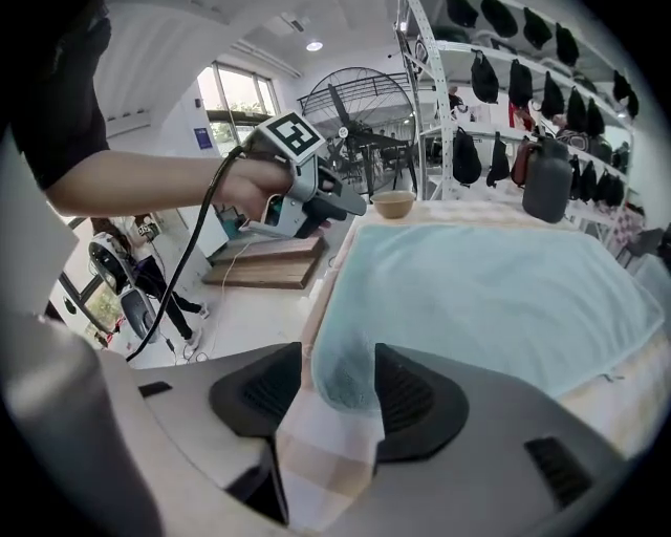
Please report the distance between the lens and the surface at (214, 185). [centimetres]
14.0
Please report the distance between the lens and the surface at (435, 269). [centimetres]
21.5
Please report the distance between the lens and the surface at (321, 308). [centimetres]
21.0
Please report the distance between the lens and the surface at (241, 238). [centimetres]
230.9
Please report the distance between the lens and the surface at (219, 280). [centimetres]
171.4
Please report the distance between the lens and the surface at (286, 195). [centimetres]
17.3
